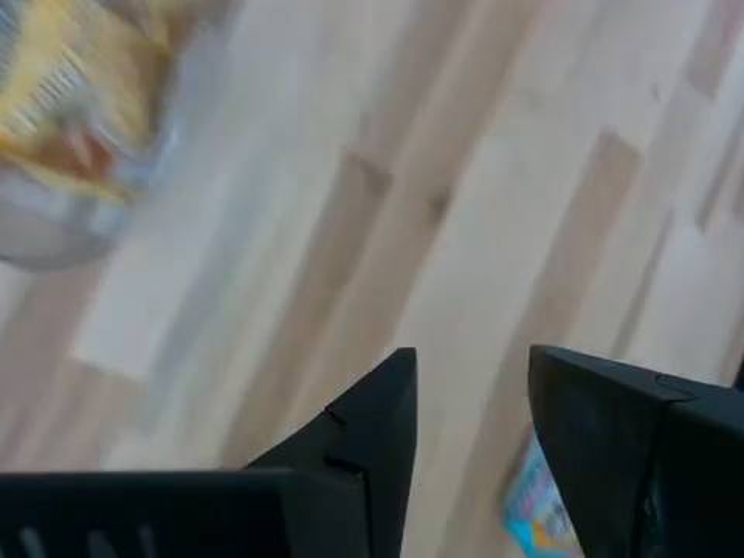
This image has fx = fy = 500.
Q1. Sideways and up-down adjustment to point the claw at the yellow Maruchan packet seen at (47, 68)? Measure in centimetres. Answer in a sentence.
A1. To face the yellow Maruchan packet seen at (47, 68) head-on, the hand should translate 17.5 cm to the left and 7.0 cm up.

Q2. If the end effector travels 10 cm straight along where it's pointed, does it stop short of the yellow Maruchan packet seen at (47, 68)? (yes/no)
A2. yes

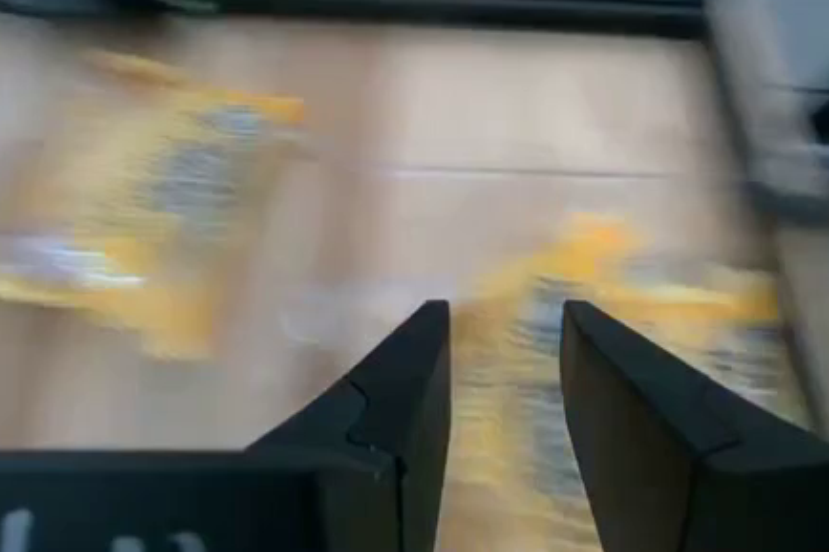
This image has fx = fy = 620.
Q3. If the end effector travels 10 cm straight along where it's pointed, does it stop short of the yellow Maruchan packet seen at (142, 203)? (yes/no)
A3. yes

